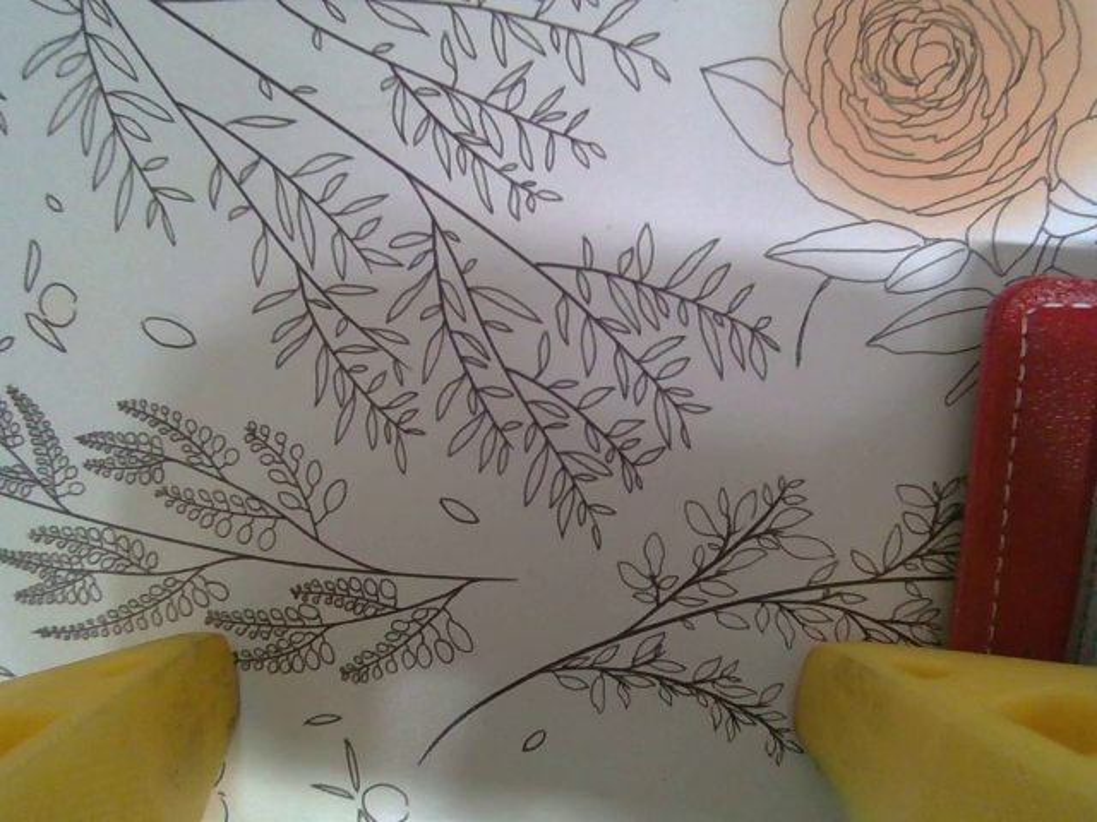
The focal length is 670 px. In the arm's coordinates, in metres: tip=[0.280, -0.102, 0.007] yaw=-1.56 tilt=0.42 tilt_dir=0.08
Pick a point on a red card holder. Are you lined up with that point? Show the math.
Red card holder: at (1034, 449)
Going straight down, the gripper lands at: (567, 656)
Error right in the image: about 0.056 m
Error up in the image: about 0.029 m
Image right, in the arm's axes = (cos(yaw), sin(yaw)) = (cos(-1.56), sin(-1.56)) = (0.011, -1.000)
Image up, in the arm's axes = (-sin(yaw), cos(yaw)) = (1.000, 0.011)
Move = error right * image right + error up * image up = 0.056 * (0.011, -1.000) + 0.029 * (1.000, 0.011) = (0.030, -0.056) m
New position = tip + move = (0.280, -0.102) + (0.030, -0.056) = (0.310, -0.158) m
Distance to move = sqrt(0.030^2 + (-0.056)^2) = 0.064 m
Lined up (within 0.02 m)? 0.064 >= 0.02, so no
